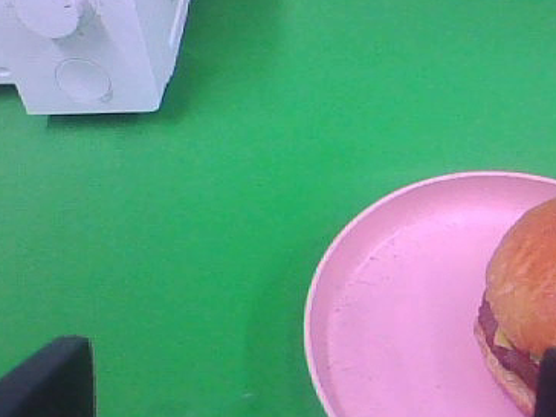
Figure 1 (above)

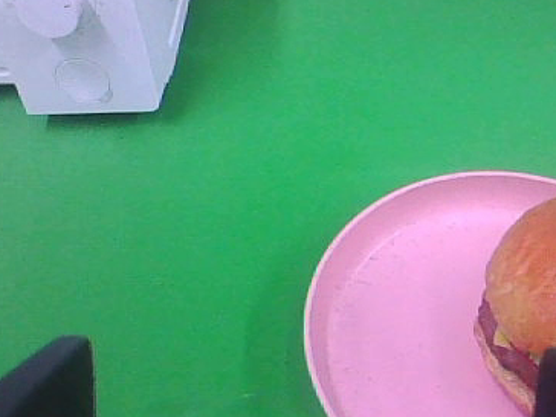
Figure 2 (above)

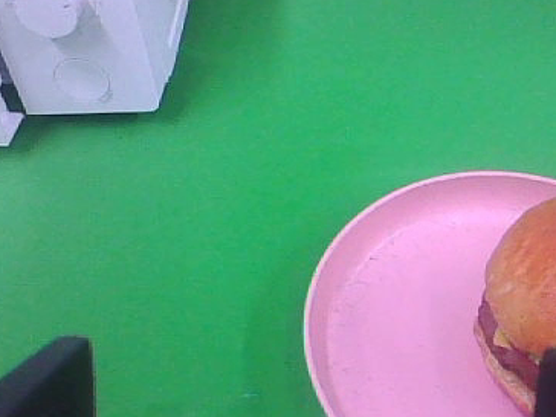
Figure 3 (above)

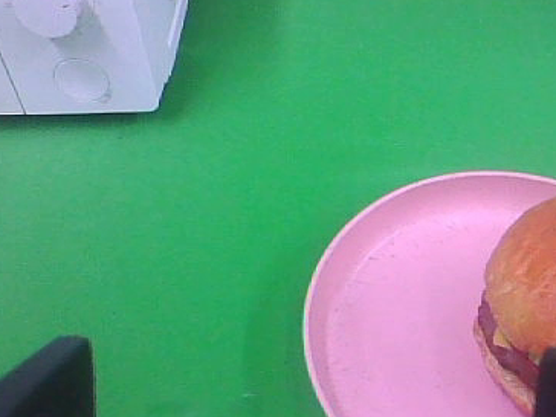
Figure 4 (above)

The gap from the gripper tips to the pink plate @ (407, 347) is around 279 mm.
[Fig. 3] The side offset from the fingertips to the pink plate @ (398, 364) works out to 43 mm to the right.
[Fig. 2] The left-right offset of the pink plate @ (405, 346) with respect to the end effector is 48 mm to the right.
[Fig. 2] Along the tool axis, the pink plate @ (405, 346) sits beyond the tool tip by 238 mm.
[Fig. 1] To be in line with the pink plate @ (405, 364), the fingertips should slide 47 mm to the right.
